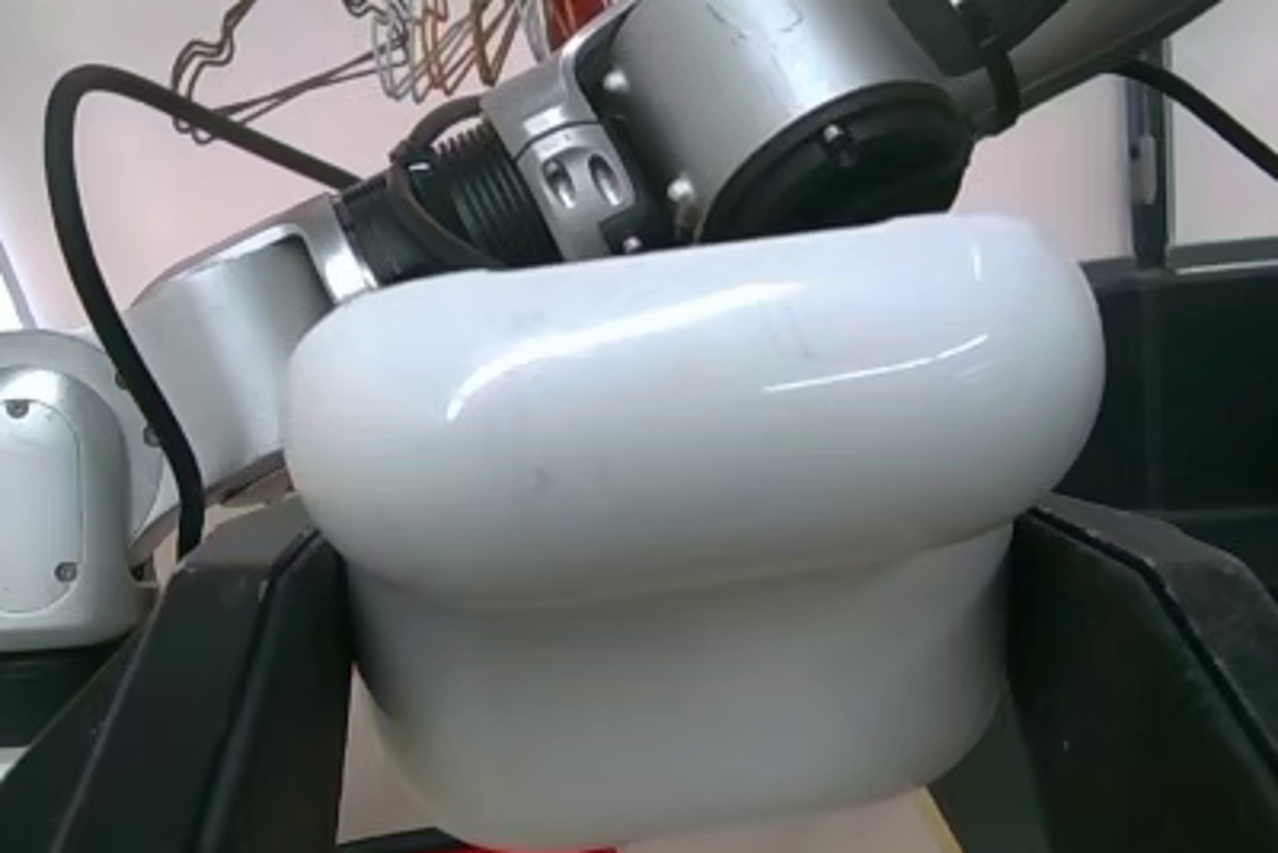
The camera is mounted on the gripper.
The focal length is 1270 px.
the white case how wide
Measure in metres. 0.048 metres
What is the depth value of the white case? Measure in metres. 0.079 metres
